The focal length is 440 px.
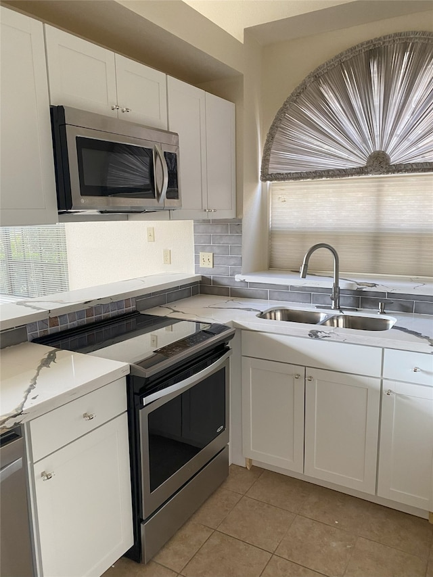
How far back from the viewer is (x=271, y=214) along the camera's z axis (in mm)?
3084

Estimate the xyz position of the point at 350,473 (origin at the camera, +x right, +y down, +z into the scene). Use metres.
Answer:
(0.66, 0.92, 2.20)

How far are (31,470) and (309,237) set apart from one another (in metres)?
2.17

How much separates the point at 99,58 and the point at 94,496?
171 centimetres

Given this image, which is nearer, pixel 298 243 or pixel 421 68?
pixel 421 68

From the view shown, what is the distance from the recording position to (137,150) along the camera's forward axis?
77.2 inches

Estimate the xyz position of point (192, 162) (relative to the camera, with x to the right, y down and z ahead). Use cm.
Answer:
(-13, -69, 244)

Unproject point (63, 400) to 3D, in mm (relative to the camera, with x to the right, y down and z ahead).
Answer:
(-493, 359, 1429)

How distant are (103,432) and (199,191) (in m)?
1.42

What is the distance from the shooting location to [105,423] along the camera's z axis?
5.35 feet

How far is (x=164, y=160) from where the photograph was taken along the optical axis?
2.11 metres

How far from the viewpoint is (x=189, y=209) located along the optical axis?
245 centimetres

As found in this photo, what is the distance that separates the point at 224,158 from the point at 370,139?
0.86 metres

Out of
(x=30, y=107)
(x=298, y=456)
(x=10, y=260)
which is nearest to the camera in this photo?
(x=30, y=107)

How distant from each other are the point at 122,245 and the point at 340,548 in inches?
90.7

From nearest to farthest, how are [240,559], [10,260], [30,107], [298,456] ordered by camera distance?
[30,107] → [240,559] → [298,456] → [10,260]

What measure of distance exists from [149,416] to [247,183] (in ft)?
5.44

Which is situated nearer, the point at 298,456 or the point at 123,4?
the point at 123,4

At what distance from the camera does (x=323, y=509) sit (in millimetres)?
2209

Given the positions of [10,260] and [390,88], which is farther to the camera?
[10,260]

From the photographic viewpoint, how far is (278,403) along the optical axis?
2.33m

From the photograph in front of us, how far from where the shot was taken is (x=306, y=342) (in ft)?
7.20

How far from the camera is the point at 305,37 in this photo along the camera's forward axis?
8.98 feet
